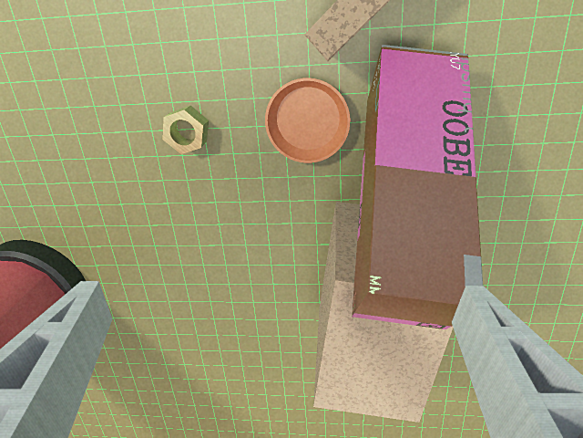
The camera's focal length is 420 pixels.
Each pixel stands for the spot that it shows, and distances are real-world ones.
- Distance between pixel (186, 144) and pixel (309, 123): 8.1 centimeters
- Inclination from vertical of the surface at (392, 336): 90 deg
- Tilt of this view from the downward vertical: 28 deg
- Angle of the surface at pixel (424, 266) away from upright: 37 deg
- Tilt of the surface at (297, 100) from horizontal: 0 deg
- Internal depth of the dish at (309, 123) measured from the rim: 0.8 centimeters
